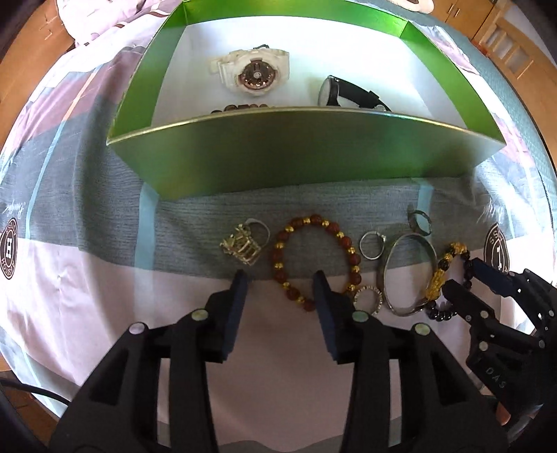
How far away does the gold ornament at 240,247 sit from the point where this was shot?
It's about 12.2 cm away.
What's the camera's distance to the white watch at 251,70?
It's roughly 13.7 cm from the lens.
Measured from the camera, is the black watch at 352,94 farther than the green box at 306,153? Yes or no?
Yes.
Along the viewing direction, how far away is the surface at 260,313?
The depth is 12.0 cm.
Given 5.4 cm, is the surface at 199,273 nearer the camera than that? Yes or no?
No.
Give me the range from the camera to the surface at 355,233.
Depth: 13.8 cm.
